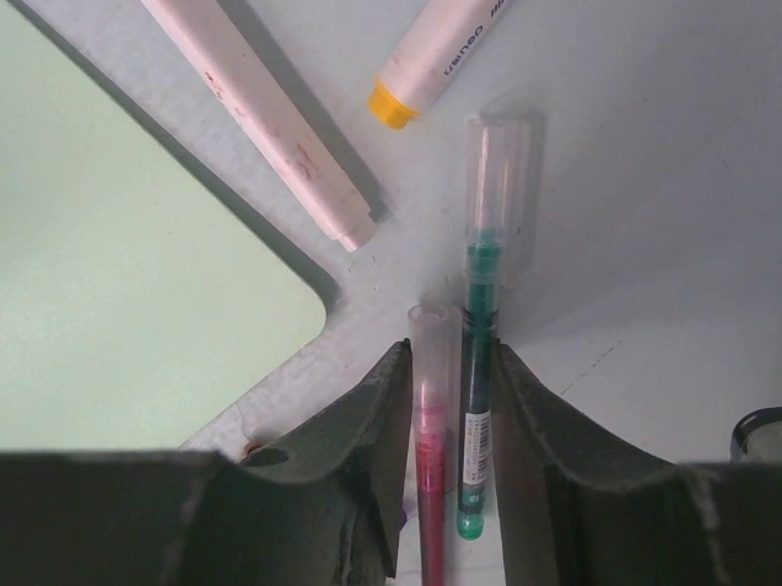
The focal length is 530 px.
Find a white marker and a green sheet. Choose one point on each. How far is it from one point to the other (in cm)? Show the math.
White marker: pixel (193, 20), depth: about 10.7 cm
Green sheet: pixel (120, 308), depth: about 14.9 cm
Difference across the image: about 7.3 cm
Depth difference = 14.9 - 10.7 = 4.2 cm
Straight-line distance = sqrt(difference across the image^2 + depth difference^2) = sqrt(7.3^2 + 4.2^2) = 8.4 cm
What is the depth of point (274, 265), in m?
0.141
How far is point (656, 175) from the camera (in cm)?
13.2
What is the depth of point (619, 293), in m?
0.148
